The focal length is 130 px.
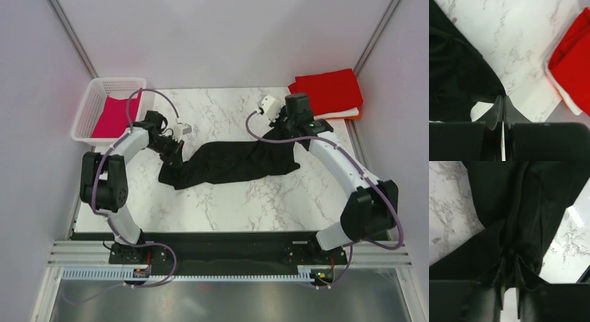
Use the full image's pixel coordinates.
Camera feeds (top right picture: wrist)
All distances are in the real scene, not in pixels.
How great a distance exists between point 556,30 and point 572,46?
0.073 metres

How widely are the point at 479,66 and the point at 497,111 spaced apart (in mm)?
164

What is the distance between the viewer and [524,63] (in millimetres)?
338

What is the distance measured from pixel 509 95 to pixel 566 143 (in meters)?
0.310

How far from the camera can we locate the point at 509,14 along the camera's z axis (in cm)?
28.0

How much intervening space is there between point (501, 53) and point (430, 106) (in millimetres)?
175

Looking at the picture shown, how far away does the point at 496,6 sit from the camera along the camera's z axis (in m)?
0.259

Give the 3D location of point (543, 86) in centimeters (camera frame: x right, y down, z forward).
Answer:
(10.5, 2.0, 40.4)

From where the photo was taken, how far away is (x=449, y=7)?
0.216m

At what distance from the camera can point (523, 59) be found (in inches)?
13.10

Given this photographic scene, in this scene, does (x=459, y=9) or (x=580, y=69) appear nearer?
(x=459, y=9)

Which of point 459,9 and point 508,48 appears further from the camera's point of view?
point 508,48

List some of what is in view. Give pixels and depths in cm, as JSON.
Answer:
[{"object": "black cloth", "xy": [442, 70], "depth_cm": 22.2}]

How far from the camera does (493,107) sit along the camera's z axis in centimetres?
10.7

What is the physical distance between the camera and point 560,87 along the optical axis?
370 millimetres

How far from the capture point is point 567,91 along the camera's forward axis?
0.358 metres

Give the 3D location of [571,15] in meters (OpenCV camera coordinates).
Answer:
(0.182, -0.189, 0.386)
